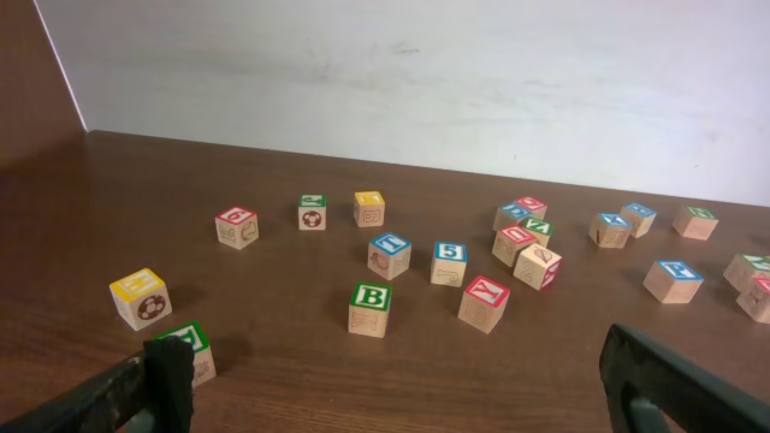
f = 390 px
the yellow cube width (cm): 4.0
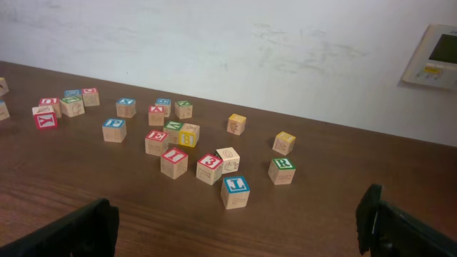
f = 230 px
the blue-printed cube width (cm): 4.0
